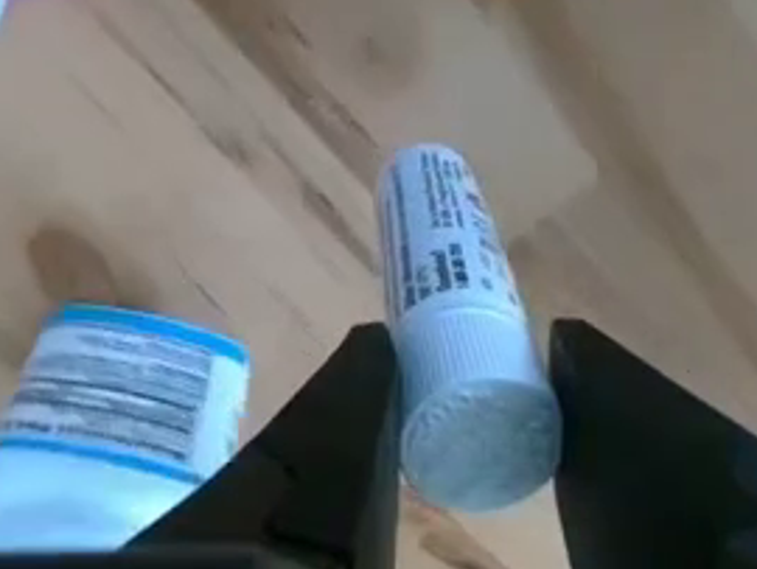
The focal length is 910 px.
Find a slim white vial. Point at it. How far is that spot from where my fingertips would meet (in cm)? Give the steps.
Where the fingertips would meet: pixel (479, 358), depth ≈ 10.9 cm
Slim white vial: pixel (452, 306), depth ≈ 10.4 cm
Forward = object depth - fingertip depth = 10.4 - 10.9 = -0.5 cm
Right of the fingertips ≈ -0.3 cm
Down from the fingertips ≈ -0.7 cm
Straight-line distance = √(forward² + right² + down²) = √((-0.5)² + (-0.3)² + (-0.7)²) = 0.9 cm
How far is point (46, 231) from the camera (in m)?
0.207
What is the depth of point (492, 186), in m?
0.212
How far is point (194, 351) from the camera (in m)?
0.203
